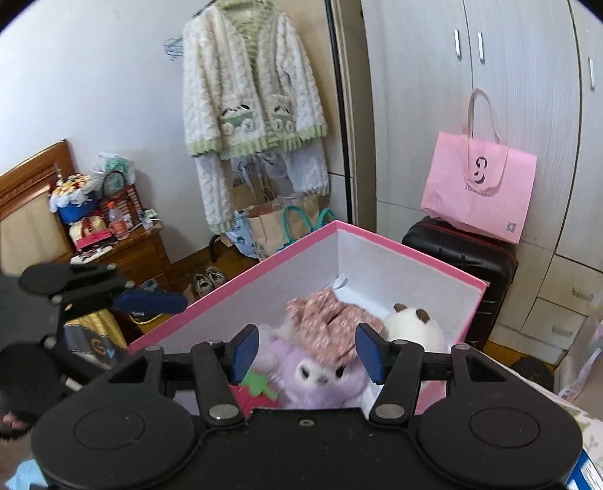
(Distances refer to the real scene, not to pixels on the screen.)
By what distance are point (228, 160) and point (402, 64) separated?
0.74 metres

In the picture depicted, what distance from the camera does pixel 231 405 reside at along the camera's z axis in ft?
0.19

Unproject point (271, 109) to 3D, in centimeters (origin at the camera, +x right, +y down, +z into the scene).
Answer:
(-12.7, -59.3, 93.5)

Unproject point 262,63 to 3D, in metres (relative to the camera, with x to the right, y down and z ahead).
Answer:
(-0.158, -0.755, 0.836)

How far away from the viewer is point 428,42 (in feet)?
1.91

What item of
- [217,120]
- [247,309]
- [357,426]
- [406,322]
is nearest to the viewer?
[357,426]

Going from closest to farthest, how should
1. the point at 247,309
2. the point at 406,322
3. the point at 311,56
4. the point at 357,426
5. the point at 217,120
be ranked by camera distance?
1. the point at 357,426
2. the point at 406,322
3. the point at 247,309
4. the point at 217,120
5. the point at 311,56

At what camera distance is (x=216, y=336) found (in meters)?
0.28

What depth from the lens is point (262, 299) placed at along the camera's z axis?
0.32 meters

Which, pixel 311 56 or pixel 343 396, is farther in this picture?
pixel 311 56

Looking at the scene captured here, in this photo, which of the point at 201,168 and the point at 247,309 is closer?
the point at 247,309

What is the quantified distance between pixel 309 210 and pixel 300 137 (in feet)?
1.11

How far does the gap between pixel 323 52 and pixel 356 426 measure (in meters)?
1.25

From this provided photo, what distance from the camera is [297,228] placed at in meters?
1.21

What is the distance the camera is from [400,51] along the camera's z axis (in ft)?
2.15

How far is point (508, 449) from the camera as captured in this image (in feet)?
0.11

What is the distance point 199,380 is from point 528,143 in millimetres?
917

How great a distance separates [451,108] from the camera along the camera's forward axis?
670 mm

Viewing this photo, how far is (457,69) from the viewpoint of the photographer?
58.1 centimetres

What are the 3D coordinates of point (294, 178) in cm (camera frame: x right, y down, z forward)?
(-4.8, -41.0, 125.7)

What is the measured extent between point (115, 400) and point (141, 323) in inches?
46.61

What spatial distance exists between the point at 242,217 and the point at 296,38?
2.892 feet
